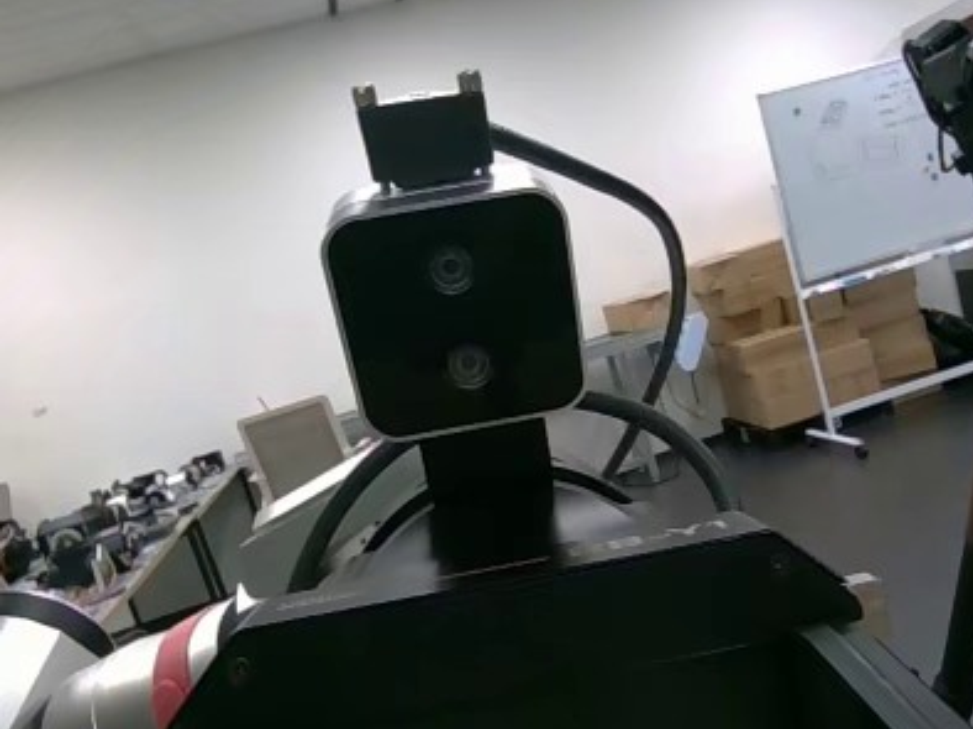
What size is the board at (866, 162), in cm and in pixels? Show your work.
Real size ≈ 83.1 cm
Opposite edges: (843, 75), (893, 259)
Size in pixels = √((893 - 843)² + (259 - 75)²) = 191 px
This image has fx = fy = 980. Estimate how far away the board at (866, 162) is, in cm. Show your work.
Depth = focal length · real size / size in pixels = 980 · 83.1 / 191 = 426.4 cm
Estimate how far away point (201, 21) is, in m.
4.235
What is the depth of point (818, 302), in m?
4.838
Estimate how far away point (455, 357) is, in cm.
16.9
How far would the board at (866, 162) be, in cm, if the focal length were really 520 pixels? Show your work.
Depth = focal length · real size / size in pixels = 520 · 83.1 / 191 = 226.2 cm
